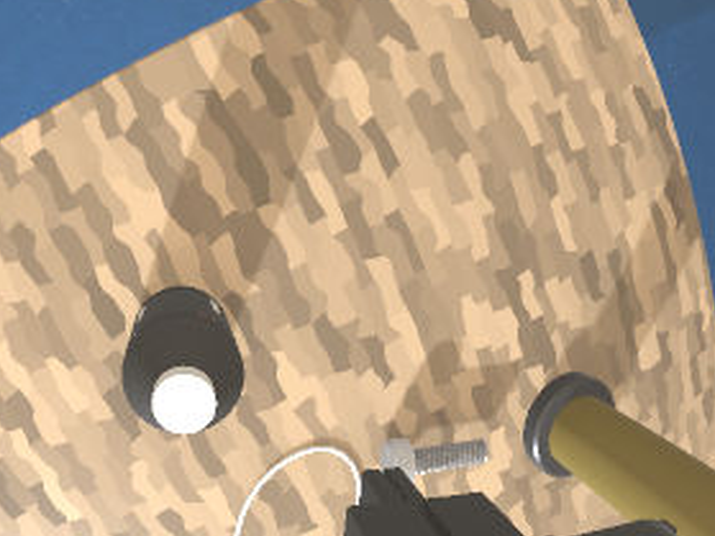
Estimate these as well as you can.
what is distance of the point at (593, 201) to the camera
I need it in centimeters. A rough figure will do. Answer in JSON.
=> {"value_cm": 47}
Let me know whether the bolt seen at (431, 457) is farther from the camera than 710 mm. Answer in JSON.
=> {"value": false}
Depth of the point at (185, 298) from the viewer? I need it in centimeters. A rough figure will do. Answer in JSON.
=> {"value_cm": 34}
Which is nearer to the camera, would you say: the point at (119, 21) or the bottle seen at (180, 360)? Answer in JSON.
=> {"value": "bottle seen at (180, 360)"}
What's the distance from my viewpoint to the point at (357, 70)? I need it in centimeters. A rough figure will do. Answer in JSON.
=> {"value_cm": 40}
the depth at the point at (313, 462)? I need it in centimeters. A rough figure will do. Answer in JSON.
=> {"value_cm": 43}
